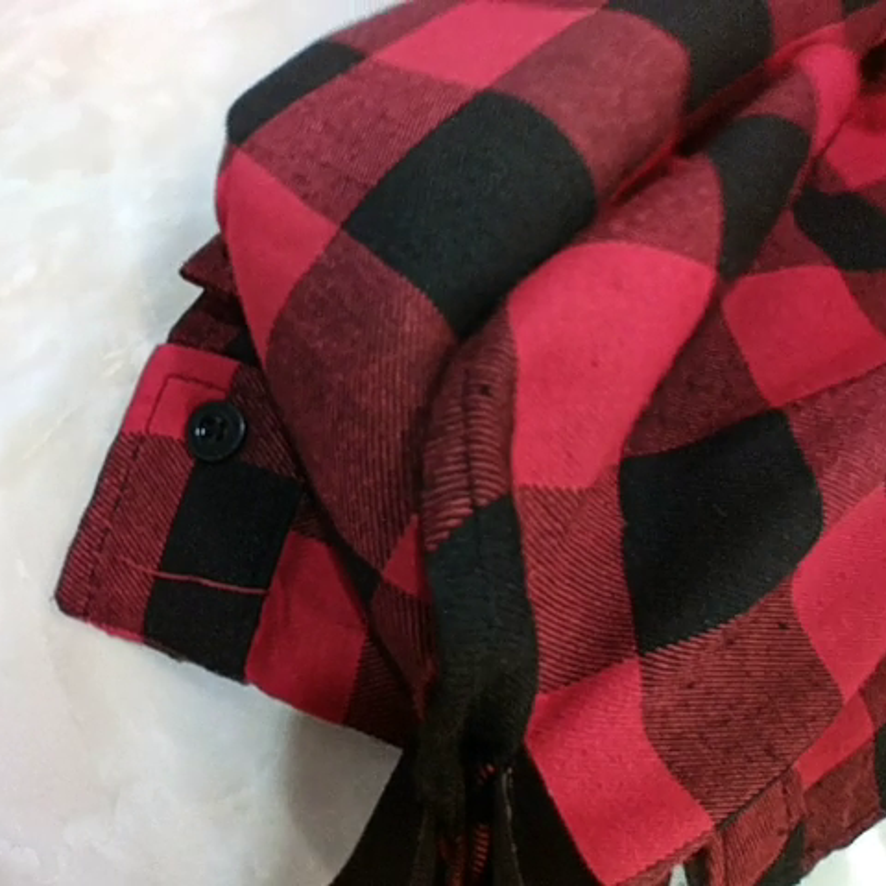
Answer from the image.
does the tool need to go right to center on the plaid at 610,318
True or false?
true

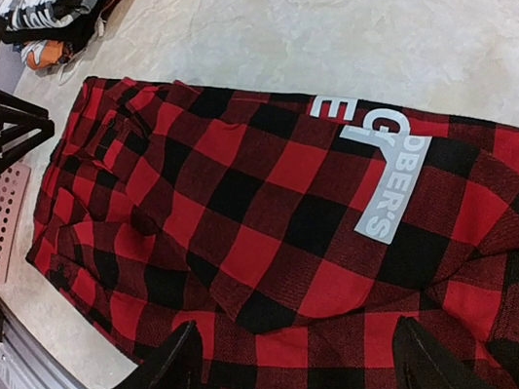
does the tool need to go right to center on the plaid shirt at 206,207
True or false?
false

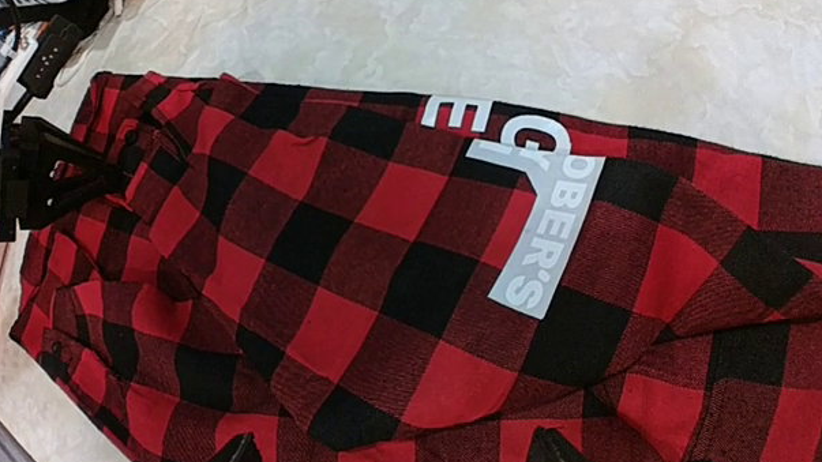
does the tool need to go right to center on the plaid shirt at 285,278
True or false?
false

